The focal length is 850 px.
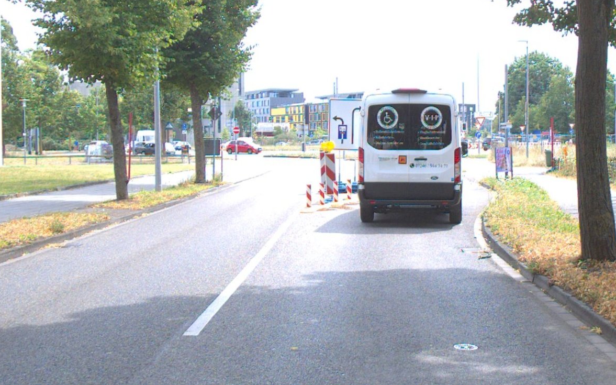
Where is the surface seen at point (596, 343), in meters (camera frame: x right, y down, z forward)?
(2.26, 1.13, 6.50)

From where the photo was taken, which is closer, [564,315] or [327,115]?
[564,315]

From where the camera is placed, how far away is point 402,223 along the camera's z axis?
53.5 ft

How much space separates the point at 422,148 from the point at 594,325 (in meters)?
8.25

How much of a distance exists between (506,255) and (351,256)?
2.18 meters

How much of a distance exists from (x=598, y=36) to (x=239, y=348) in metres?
5.25

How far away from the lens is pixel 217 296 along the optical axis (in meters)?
8.48

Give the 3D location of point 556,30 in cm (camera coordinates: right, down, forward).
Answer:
(331, -206, 1098)

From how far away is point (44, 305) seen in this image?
8.46 metres

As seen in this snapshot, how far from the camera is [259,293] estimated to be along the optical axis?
8.78 meters

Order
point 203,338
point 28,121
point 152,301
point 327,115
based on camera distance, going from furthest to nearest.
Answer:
point 28,121, point 327,115, point 152,301, point 203,338

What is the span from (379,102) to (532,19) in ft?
14.9

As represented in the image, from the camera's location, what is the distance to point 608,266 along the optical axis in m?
8.86

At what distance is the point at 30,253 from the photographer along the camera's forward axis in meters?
13.0

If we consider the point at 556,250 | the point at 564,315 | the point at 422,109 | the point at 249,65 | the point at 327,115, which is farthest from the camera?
the point at 249,65

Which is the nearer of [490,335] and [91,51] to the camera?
[490,335]

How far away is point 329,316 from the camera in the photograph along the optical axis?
7.46 metres

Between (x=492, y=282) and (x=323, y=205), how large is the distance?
36.3ft

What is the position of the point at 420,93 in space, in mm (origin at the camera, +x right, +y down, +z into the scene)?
(2035, -1706, 15170)

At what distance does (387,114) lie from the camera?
15.3 meters

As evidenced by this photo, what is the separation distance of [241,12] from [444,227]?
723 inches

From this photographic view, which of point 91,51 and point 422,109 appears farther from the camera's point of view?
point 91,51

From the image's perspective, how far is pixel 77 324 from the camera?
7416 millimetres
